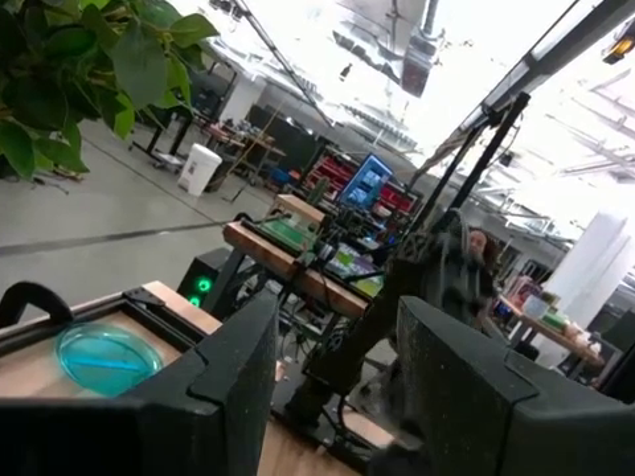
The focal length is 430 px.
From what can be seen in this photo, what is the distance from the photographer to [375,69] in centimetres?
536.7

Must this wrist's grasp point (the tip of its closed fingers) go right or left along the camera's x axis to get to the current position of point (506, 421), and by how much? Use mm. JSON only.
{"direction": "right", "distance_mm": 20}

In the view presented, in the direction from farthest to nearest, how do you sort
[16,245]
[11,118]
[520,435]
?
[16,245], [11,118], [520,435]

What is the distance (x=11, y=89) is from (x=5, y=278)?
2.551 meters

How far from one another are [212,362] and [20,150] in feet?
0.703

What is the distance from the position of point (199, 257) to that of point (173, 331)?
5.800ft

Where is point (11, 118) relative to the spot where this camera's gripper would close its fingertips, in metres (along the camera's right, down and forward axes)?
(-0.165, -0.082, 0.105)

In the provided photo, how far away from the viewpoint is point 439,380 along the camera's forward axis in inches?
3.18

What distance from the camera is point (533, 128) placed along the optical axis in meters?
4.981

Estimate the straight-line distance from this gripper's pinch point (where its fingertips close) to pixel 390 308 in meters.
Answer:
0.463

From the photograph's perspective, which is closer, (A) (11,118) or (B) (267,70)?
(A) (11,118)

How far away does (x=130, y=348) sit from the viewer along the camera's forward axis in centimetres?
65.8

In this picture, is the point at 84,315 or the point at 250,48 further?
the point at 250,48

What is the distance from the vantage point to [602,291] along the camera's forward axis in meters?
4.617

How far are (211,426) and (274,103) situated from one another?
19.863 ft

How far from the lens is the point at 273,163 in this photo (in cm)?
588.8

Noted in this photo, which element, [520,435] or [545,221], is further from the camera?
[545,221]

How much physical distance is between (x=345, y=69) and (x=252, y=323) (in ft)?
18.947

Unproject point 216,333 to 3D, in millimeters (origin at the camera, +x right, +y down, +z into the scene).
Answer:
(-19, 18, 79)

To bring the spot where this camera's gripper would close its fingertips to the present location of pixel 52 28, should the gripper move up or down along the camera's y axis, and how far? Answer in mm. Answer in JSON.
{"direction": "up", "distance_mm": 118}

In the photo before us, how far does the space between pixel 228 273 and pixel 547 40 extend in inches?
84.08

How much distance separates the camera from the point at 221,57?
5.845 m

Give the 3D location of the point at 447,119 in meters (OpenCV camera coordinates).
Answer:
(1.603, -1.462, 5.340)

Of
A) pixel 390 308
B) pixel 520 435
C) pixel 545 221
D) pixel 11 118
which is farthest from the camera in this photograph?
pixel 545 221

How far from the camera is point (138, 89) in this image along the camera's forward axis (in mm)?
191

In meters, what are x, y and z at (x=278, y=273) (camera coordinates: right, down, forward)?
(-0.169, 0.150, 1.834)

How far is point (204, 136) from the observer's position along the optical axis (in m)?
6.078
